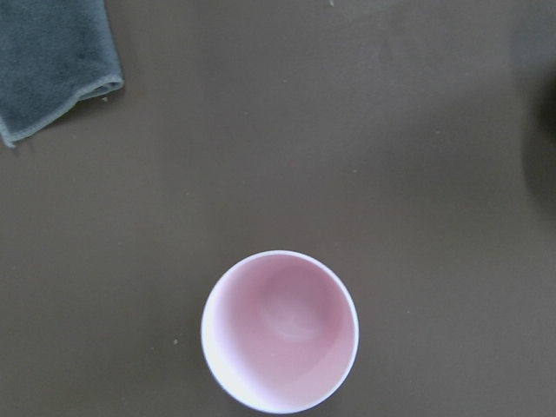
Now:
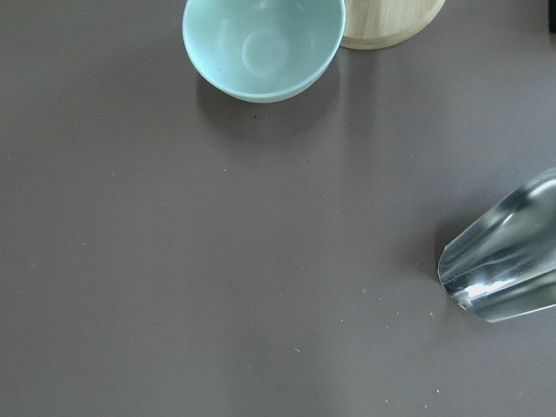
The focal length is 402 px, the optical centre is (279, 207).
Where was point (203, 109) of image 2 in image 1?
[542, 204]
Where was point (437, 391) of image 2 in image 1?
out of view
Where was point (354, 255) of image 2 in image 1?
out of view
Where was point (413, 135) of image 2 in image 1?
out of view
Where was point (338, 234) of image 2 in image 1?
out of view
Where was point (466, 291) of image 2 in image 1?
out of view
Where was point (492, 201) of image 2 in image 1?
out of view
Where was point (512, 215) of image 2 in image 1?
out of view
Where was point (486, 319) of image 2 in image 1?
out of view
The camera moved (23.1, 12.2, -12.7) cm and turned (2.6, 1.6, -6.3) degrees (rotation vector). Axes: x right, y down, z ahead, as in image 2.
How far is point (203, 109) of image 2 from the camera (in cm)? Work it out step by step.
Same point in image 1: (542, 204)
Lens distortion: small
Without the rotation = (542, 204) rotated by (-2.6, -1.6, 6.3) degrees = (525, 250)
Shift in x = 525 - 203 = 322 px
Pixels from centre = 525 - 279 = 246 px
Depth = (focal length * move right - pixels from centre * move ahead) / shift = (402 * 23.1 - 246 * (-12.7)) / 322 = (9286.2 - (-3124.2)) / 322 = 12410.4 / 322 = 38.5 cm
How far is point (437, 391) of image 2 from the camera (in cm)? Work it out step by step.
Same point in image 1: out of view, so can't triangulate
Depth by eye: about 33.4 cm
